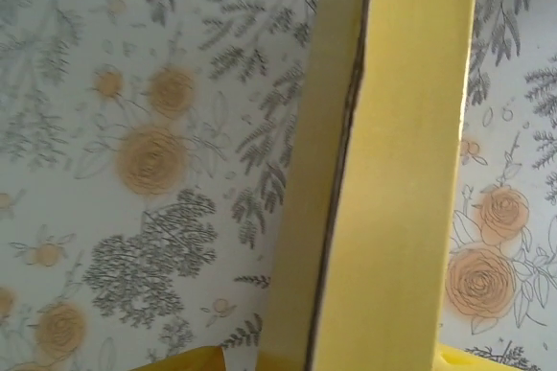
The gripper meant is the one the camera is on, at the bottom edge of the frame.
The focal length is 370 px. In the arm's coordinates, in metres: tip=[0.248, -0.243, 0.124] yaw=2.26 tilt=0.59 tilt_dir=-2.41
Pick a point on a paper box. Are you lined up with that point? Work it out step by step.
Paper box: at (384, 235)
Where the gripper would land: (317, 362)
Gap right in the image ≈ 0.014 m
Gap up in the image ≈ 0.029 m
Image right, in the arm's axes = (cos(yaw), sin(yaw)) = (cos(2.26), sin(2.26)) = (-0.636, 0.772)
Image up, in the arm's axes = (-sin(yaw), cos(yaw)) = (-0.772, -0.636)
Move = gap right × image right + gap up × image up = 0.014 × (-0.636, 0.772) + 0.029 × (-0.772, -0.636) = (-0.031, -0.008) m
Goal = tip + move = (0.248, -0.243) + (-0.031, -0.008) = (0.217, -0.251) m
Distance to move = √((-0.031)² + (-0.008)²) = 0.032 m
Lined up (within 0.02 m)? 0.032 ≥ 0.02, so no
